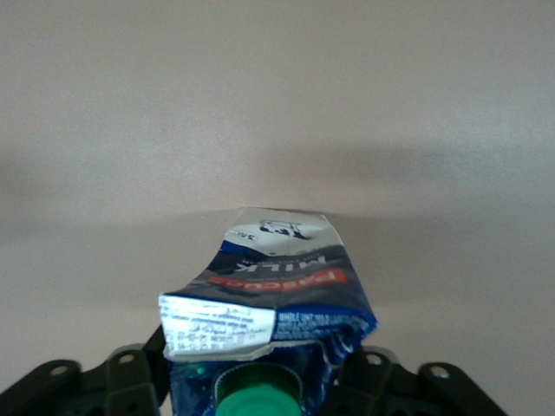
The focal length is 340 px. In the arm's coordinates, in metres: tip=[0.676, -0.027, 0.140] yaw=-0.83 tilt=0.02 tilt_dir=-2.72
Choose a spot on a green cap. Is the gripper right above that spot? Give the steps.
Green cap: pixel (253, 389)
Going straight down, the gripper lands at: (270, 263)
Offset right in the image: about 0.002 m
Offset up in the image: about 0.011 m (measured parallel to the ground, though from here the point appears below the landing spot)
Image right, in the arm's axes = (cos(yaw), sin(yaw)) = (cos(-0.83), sin(-0.83)) = (0.675, -0.738)
Image up, in the arm's axes = (-sin(yaw), cos(yaw)) = (0.738, 0.675)
Move = offset right * image right + offset up * image up = 0.002 * (0.675, -0.738) + 0.011 * (0.738, 0.675) = (0.009, 0.006) m
New position = tip + move = (0.676, -0.027) + (0.009, 0.006) = (0.685, -0.021) m
Length of the move = sqrt(0.009^2 + 0.006^2) = 0.011 m
Lined up (within 0.02 m)? 0.011 < 0.02, so yes
